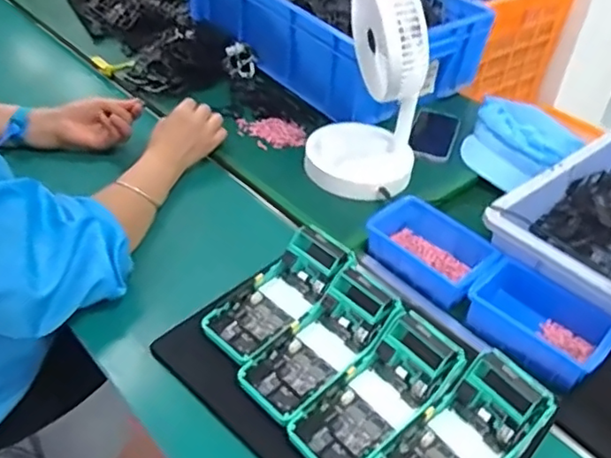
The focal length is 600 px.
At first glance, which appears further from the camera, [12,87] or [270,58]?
[12,87]

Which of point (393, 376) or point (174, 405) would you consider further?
point (174, 405)

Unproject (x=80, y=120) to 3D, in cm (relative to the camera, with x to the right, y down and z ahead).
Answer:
(-32.8, -15.8, 87.0)

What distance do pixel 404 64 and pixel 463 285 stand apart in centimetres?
27.7

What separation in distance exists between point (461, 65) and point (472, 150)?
0.632 feet

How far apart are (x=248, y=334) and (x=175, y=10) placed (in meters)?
0.881

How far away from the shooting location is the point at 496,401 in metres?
0.563

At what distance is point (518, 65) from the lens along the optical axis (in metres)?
1.639

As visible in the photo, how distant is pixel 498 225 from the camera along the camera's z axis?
74.1 cm

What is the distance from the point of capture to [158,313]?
2.342 feet

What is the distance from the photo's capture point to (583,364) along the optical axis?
64.5 cm

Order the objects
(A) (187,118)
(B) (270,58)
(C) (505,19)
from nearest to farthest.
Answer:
(A) (187,118)
(B) (270,58)
(C) (505,19)

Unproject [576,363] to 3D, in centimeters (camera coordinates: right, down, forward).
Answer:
(29.0, 14.4, 65.1)

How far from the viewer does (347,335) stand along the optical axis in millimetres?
648

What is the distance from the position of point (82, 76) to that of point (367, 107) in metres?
1.142

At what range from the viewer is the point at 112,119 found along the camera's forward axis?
88.3cm

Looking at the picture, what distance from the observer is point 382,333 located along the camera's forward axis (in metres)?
0.614

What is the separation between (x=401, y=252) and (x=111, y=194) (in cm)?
36.9

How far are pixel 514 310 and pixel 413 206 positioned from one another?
180 mm

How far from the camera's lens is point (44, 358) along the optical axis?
75.8 cm

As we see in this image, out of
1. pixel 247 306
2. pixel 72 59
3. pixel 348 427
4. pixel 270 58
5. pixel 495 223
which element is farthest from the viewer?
pixel 72 59

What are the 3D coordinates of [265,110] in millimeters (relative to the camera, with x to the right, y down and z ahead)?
(-68, -204, 1017)

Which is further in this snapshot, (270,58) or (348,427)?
(270,58)
